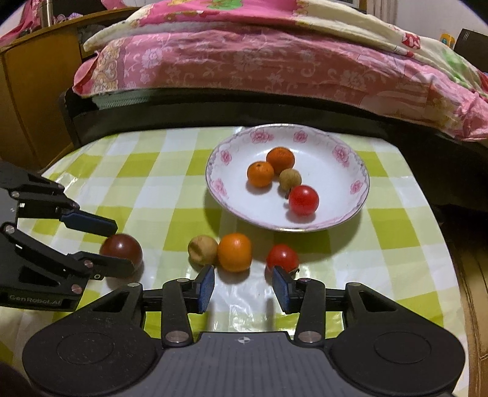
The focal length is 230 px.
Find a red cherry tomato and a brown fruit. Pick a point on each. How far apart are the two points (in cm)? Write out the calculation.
Red cherry tomato: at (282, 256), depth ≈ 18.0 cm
Brown fruit: at (202, 249), depth ≈ 19.1 cm
Gap in the image plane ≈ 6.7 cm
Depth gap = 19.1 − 18.0 = 1.1 cm
Straight-line distance = √(gap in the image plane² + depth gap²) = √(6.7² + 1.1²) = 6.8 cm
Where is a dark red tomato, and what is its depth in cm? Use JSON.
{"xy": [122, 247], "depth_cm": 17.4}
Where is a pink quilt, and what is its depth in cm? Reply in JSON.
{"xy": [259, 67], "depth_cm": 28.6}
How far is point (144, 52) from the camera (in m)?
0.285
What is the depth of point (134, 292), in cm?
8.2
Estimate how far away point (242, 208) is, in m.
0.232
